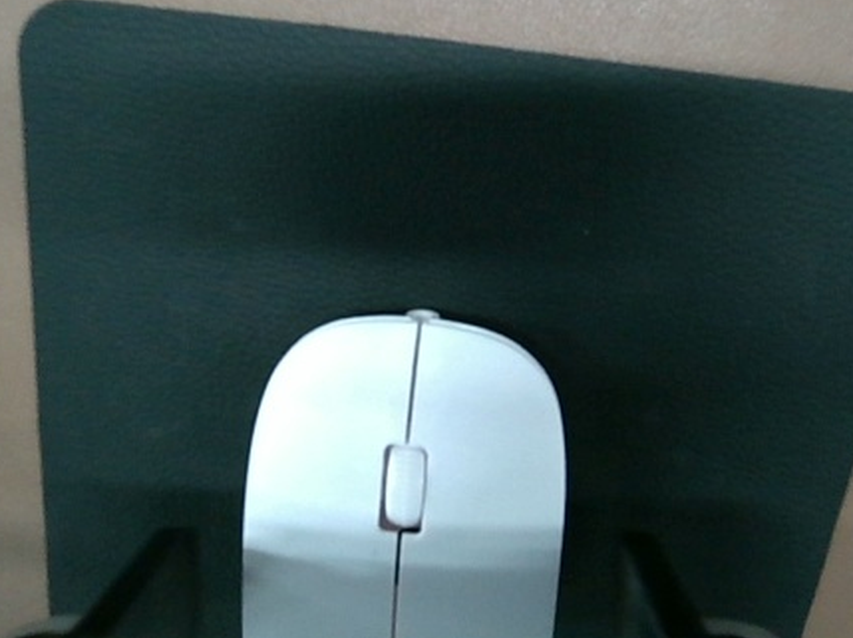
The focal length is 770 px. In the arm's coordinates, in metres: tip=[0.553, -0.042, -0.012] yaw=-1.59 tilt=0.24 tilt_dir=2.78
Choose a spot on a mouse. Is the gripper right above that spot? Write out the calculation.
Mouse: pixel (402, 523)
Where the gripper would land: (407, 554)
Offset right in the image ≈ 0.002 m
Offset up in the image ≈ 0.018 m
Image right, in the arm's axes = (cos(yaw), sin(yaw)) = (cos(-1.59), sin(-1.59)) = (-0.019, -1.000)
Image up, in the arm's axes = (-sin(yaw), cos(yaw)) = (1.000, -0.019)
Move = offset right · image right + offset up · image up = 0.002 · (-0.019, -1.000) + 0.018 · (1.000, -0.019) = (0.018, -0.002) m
Goal = tip + move = (0.553, -0.042) + (0.018, -0.002) = (0.571, -0.044) m
Length of the move = √(0.018² + (-0.002)²) = 0.018 m
Lined up (within 0.02 m)? 0.018 < 0.02, so yes
